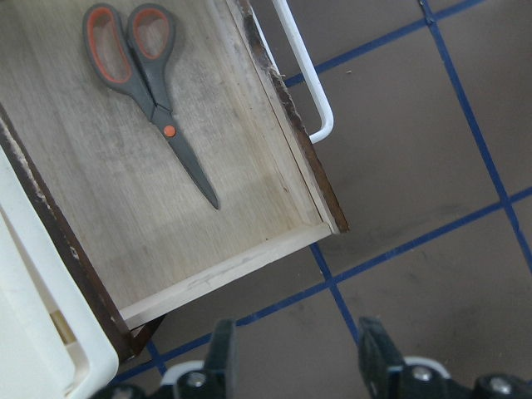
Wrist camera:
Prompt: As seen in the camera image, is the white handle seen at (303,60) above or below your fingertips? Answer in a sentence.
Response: The white handle seen at (303,60) appears above the fingertips in the camera image.

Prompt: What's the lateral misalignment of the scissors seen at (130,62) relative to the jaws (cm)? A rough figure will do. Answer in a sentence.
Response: For the fingers to line up with the scissors seen at (130,62), the hand should shift 13 centimeters left.

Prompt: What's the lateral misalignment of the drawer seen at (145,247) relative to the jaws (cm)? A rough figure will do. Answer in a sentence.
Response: For the fingers to line up with the drawer seen at (145,247), the hand should shift 12 centimeters left.

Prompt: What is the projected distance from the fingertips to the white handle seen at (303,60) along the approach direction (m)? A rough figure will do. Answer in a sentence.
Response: The axial distance from the jaws to the white handle seen at (303,60) is 0.19 meters.

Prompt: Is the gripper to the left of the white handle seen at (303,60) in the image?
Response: yes

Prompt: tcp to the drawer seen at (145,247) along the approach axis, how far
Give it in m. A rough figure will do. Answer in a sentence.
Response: The remaining forward travel before the fingers are even with the drawer seen at (145,247) is 0.18 meters.

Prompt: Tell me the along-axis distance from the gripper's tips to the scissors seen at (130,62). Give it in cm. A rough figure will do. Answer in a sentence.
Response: Only counting the approach direction, the scissors seen at (130,62) is forward of the fingertip plane by 19 centimeters.

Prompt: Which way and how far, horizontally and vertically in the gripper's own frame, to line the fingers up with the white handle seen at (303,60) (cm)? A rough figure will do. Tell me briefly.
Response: It's 2 centimeters right and 16 centimeters up.

